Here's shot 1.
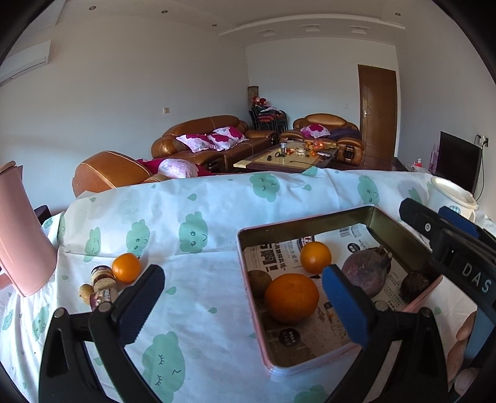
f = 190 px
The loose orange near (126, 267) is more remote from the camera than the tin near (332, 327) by 5.6 cm.
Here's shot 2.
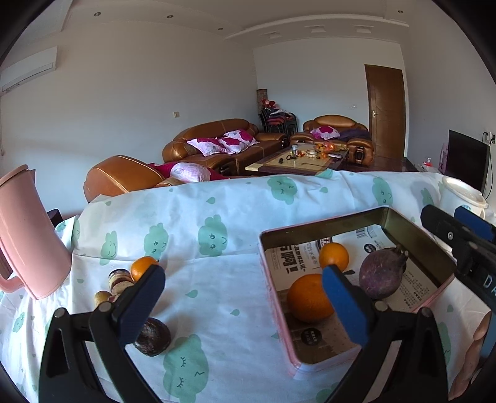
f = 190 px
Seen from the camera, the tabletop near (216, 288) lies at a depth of 19.9 cm.
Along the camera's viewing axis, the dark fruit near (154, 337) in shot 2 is 12.6 cm out.
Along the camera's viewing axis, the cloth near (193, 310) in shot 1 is 16.7 cm out.
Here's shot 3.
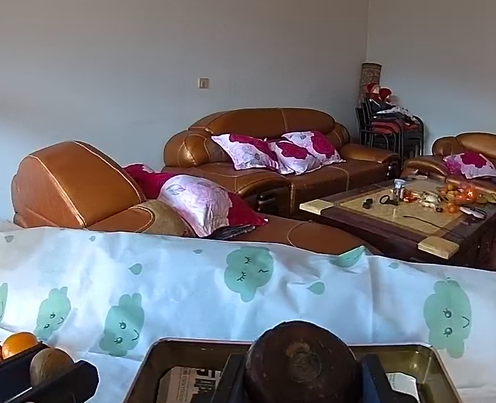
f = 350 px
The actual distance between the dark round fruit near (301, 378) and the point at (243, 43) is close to 330.9 cm.
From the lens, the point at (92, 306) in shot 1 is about 13.1 cm away.
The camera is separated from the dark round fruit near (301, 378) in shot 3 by 9.5 cm.
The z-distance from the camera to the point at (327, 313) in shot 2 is 12.8 cm.
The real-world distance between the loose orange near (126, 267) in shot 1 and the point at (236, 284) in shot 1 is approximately 13.3 cm.
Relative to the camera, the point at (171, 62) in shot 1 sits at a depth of 210.7 cm.
